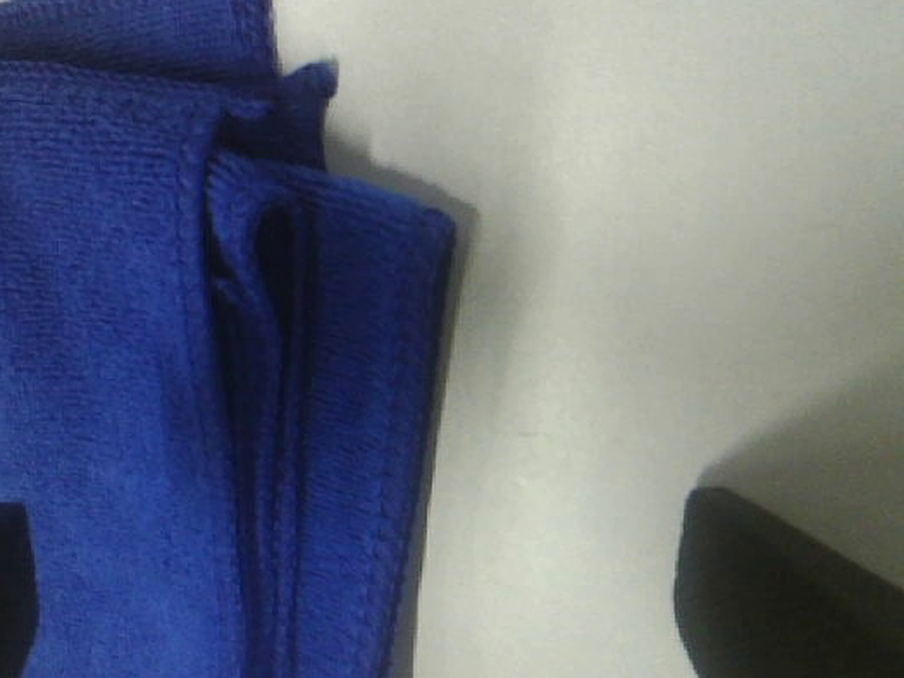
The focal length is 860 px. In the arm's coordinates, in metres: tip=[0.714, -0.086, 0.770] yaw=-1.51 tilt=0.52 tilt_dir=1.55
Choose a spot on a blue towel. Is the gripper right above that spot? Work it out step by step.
Blue towel: at (102, 303)
Spot straight below the gripper: (401, 511)
Error right in the image ≈ -0.052 m
Error up in the image ≈ 0.027 m
Image right, in the arm's axes = (cos(yaw), sin(yaw)) = (cos(-1.51), sin(-1.51)) = (0.061, -0.998)
Image up, in the arm's axes = (-sin(yaw), cos(yaw)) = (0.998, 0.061)
Move = error right × image right + error up × image up = -0.052 × (0.061, -0.998) + 0.027 × (0.998, 0.061) = (0.024, 0.054) m
Goal = tip + move = (0.714, -0.086) + (0.024, 0.054) = (0.738, -0.032) m
Length of the move = √(0.024² + 0.054²) = 0.059 m
Lined up (within 0.02 m)? 0.059 ≥ 0.02, so no
